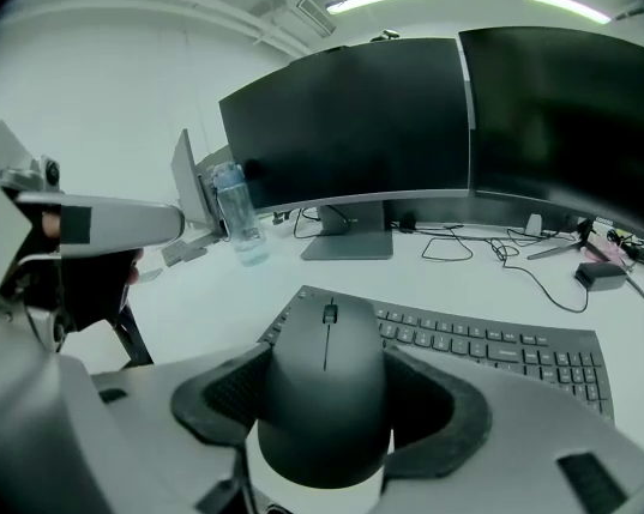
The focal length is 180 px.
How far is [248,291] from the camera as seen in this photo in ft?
1.164

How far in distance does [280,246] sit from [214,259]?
243mm

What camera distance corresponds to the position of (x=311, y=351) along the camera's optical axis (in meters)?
0.098

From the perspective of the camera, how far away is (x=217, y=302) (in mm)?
341

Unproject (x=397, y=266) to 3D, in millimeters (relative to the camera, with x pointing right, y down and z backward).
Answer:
(145, 18, -330)

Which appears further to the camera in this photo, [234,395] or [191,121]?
[191,121]

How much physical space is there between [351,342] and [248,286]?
0.323 metres

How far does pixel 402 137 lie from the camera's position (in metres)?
0.290

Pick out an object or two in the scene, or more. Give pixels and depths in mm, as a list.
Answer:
- mouse (324, 367): 91 mm

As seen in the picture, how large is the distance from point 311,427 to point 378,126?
1.367 feet

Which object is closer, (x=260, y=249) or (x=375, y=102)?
(x=375, y=102)

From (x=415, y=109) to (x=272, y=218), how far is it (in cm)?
72.6

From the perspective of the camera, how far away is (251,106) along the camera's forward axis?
33.2 centimetres

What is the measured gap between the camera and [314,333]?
0.106 meters

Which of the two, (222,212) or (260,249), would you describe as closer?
(222,212)

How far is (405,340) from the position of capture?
16.8cm

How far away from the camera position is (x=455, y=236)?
0.372 m

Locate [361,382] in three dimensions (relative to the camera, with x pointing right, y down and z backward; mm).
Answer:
(21, 69, -85)
